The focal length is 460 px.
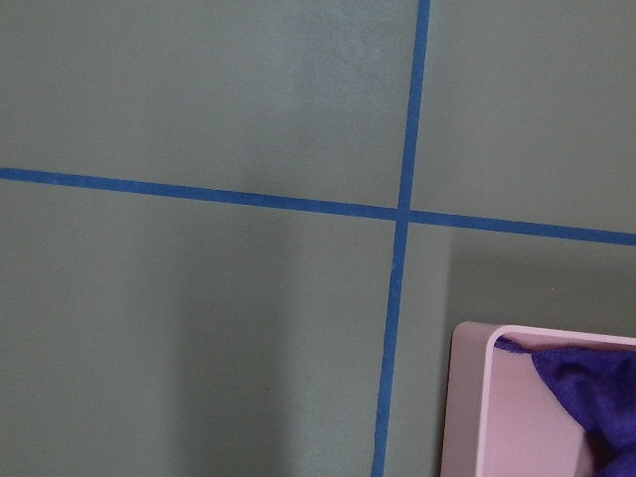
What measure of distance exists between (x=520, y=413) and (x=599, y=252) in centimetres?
14.6

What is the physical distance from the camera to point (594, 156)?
0.38 meters

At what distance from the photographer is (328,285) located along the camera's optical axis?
375 mm

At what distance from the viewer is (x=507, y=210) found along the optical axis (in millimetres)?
378

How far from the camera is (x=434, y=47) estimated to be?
387mm

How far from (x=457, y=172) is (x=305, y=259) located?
0.476 ft

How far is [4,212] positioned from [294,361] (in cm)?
27.2

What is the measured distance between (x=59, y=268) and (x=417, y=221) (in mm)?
298

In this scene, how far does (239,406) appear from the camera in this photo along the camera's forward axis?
37.0 cm

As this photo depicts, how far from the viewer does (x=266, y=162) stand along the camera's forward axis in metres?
0.38

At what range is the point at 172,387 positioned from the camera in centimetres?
37.1

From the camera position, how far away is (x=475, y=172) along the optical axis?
0.38 metres

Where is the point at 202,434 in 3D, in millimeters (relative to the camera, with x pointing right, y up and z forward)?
(-94, -159, 368)

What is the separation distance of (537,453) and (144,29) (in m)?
0.47

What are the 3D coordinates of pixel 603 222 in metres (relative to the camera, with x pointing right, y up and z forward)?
(0.233, 0.012, 0.376)

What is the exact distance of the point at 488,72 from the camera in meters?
0.39

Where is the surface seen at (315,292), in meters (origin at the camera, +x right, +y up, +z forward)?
(-0.003, -0.045, 0.375)

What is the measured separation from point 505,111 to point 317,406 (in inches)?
11.33
